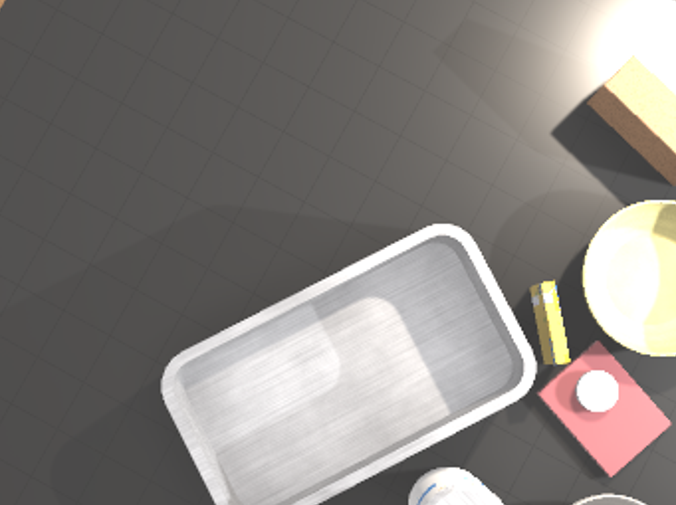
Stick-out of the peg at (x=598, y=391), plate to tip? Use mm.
8 mm
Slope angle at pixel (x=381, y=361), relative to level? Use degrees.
0 deg
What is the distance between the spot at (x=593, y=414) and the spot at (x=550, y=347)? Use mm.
74 mm
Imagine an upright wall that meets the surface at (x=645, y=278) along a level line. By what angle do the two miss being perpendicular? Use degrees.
0 deg
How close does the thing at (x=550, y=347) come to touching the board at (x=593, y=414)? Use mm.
7 mm
